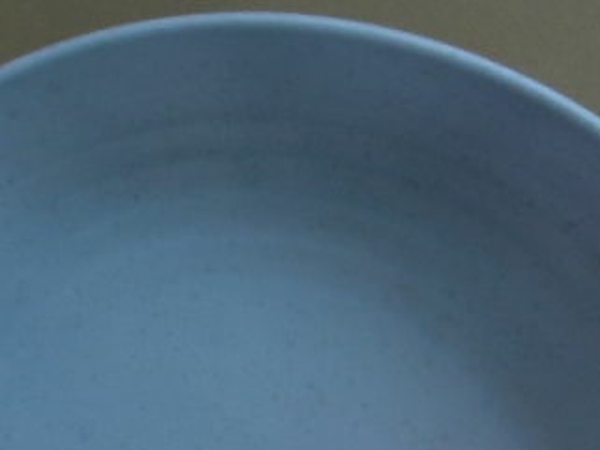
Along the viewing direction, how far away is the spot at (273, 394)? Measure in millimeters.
approximately 178 mm

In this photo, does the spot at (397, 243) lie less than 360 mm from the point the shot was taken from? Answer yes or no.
yes

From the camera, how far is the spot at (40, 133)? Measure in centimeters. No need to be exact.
approximately 17 cm

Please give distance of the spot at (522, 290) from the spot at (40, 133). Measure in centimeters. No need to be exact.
approximately 10 cm

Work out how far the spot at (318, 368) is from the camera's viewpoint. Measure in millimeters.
approximately 178 mm

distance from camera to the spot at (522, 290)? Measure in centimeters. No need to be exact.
approximately 17 cm

